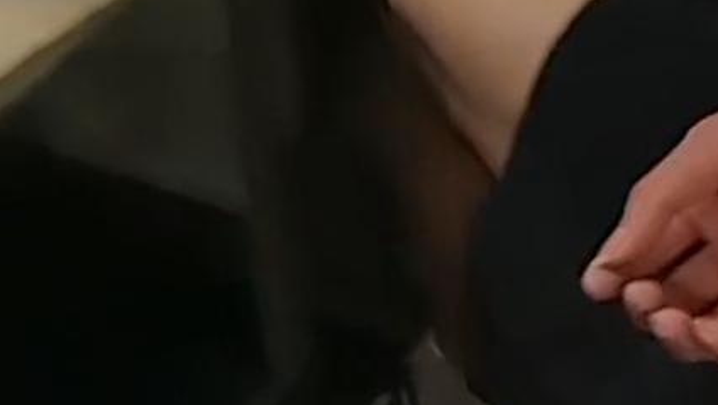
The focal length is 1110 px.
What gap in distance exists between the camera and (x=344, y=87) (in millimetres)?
999

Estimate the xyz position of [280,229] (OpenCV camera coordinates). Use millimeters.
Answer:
(-87, 29, 1217)

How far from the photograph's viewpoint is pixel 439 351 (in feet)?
2.97

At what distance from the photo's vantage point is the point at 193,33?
0.94 meters

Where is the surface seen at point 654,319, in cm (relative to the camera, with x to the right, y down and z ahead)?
(10.9, 4.3, 41.8)

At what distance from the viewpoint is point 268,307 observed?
1.25 metres

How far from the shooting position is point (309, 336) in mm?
1258

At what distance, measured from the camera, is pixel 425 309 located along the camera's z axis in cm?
126.5

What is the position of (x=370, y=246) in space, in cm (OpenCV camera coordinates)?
(1.1, 4.8, 124.4)

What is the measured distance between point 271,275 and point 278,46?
34.5 centimetres

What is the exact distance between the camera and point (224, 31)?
951 millimetres

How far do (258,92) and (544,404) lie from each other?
0.48 m

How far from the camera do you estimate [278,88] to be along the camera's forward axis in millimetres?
983

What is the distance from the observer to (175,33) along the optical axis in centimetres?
93.6
